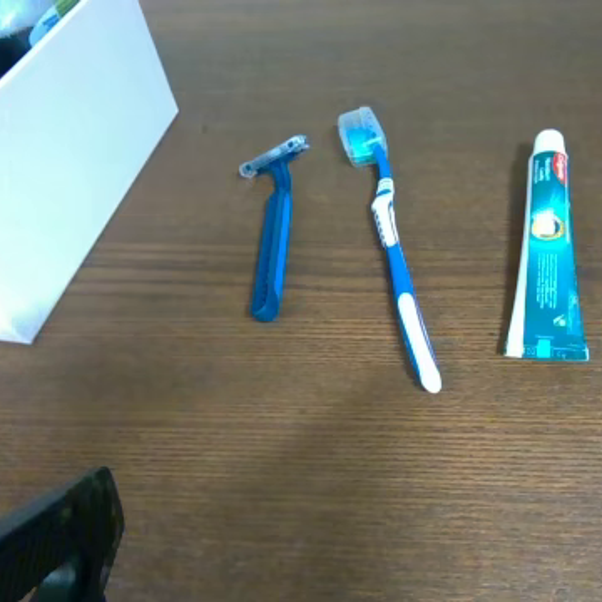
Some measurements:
Please say distance from gripper finger tip until the blue razor near (273, 161). (in centimeters)

27.1

What planar nudge makes the fingers point straight at the blue toothbrush near (362, 134)? (in centimeters) Positive means right and down.

(-1.4, -2.5)

Which way must you shift to be aligned with the teal-and-white toothpaste tube near (544, 336): left or right?

right

In the approach direction, what's the distance between the fingertips and the teal-and-white toothpaste tube near (544, 336)? (in centimeters)

14.3

